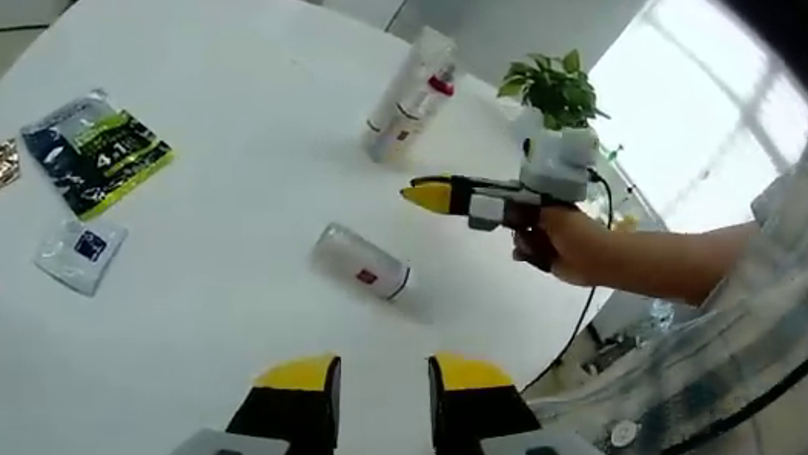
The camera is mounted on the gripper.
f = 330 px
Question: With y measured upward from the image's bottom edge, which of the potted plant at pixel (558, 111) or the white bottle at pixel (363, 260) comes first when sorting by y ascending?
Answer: the white bottle

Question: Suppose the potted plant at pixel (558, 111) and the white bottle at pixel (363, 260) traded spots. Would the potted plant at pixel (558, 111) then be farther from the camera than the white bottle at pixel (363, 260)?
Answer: no

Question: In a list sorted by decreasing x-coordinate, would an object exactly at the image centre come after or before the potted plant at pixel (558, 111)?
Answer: after

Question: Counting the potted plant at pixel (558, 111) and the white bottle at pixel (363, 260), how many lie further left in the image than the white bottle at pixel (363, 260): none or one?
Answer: none

